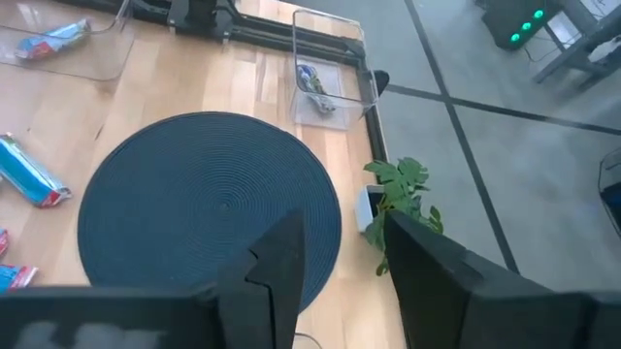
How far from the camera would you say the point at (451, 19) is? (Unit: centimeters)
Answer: 292 centimeters
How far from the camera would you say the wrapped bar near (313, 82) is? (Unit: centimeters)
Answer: 66 centimeters
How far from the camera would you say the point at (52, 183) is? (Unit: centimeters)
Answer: 41 centimeters
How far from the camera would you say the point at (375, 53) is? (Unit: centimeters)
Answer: 226 centimeters
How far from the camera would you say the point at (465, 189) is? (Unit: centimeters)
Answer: 184 centimeters
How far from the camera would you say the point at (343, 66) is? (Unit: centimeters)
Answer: 75 centimeters
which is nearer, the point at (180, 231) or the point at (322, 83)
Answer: the point at (180, 231)
